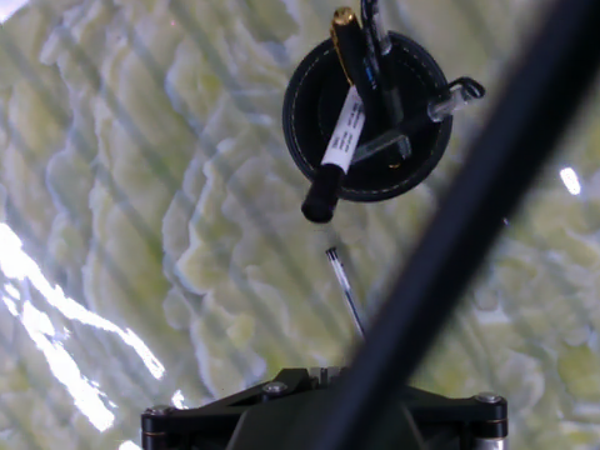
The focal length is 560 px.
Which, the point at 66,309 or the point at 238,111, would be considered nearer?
the point at 238,111

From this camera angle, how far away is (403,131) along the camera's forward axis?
0.939 feet

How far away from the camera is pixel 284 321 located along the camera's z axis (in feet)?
1.335

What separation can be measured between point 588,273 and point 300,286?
0.200 m

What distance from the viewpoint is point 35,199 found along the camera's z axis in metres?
0.408

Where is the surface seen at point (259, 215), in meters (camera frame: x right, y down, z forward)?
(-0.028, -0.007, 0.397)

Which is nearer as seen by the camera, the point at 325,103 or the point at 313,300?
the point at 325,103

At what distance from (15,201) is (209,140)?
0.145 m

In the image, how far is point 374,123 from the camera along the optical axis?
28.5 cm

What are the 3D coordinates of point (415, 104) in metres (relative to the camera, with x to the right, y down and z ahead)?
(0.060, -0.063, 0.292)

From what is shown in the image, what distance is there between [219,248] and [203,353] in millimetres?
79

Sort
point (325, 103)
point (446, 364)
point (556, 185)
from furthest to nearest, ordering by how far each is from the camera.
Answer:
point (446, 364)
point (556, 185)
point (325, 103)

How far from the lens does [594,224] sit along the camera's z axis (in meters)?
0.377

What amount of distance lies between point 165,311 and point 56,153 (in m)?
0.133

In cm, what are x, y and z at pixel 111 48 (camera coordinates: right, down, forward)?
(-12.5, -11.8, 38.7)

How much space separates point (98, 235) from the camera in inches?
16.07

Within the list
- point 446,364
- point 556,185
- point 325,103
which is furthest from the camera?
point 446,364

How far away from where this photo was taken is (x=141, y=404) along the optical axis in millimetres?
426

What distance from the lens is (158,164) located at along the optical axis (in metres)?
0.397

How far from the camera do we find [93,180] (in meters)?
0.402

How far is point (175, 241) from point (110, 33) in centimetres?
14.6

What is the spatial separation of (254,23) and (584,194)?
249 mm
